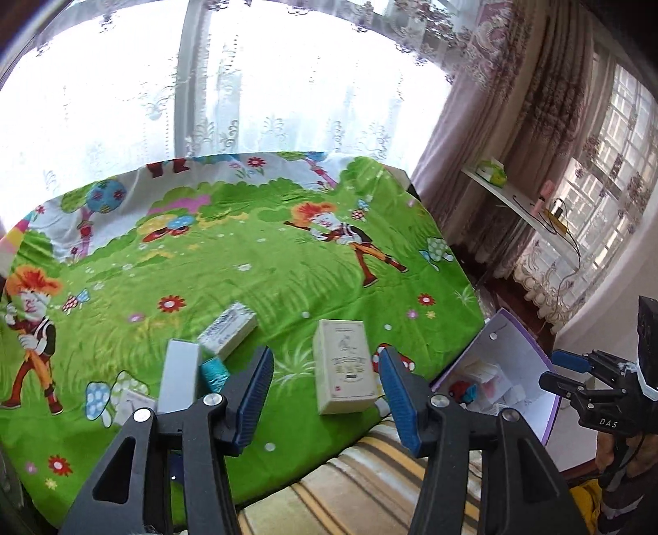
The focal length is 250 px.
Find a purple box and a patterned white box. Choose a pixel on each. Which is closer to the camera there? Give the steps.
Purple box: pixel (514, 324), depth ≈ 42.6 cm
Patterned white box: pixel (228, 329), depth ≈ 27.6 cm
Compare the depths: 27.6 < 42.6
Answer: patterned white box
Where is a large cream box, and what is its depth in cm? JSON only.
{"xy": [344, 366], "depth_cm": 24.8}
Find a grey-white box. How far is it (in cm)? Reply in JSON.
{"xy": [178, 376], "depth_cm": 20.6}
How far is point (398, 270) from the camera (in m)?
0.451
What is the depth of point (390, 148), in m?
0.874
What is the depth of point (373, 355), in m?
0.321
